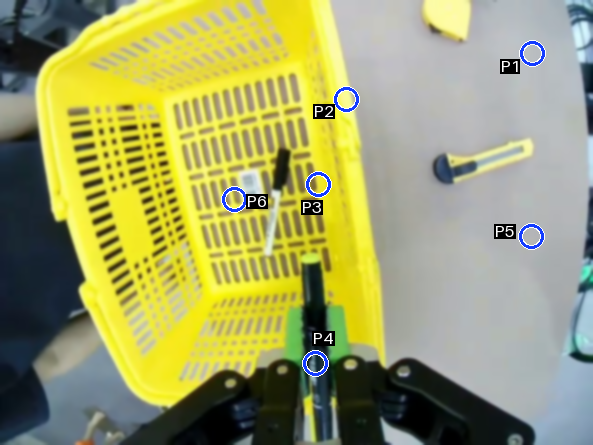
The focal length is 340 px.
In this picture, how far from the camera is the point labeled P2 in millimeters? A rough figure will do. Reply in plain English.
It's about 194 millimetres away.

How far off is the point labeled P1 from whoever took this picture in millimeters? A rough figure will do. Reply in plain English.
The depth is 317 millimetres.

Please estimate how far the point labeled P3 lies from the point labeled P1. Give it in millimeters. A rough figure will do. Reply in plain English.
Around 343 millimetres.

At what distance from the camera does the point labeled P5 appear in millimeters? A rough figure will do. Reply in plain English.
Estimated at 386 millimetres.

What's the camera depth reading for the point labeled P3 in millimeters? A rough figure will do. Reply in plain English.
It's roughly 400 millimetres from the lens.

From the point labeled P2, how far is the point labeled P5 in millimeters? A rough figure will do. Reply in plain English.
approx 367 millimetres

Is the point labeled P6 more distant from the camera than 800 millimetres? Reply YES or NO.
NO

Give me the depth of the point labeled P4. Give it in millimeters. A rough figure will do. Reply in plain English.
I'd estimate 134 millimetres.

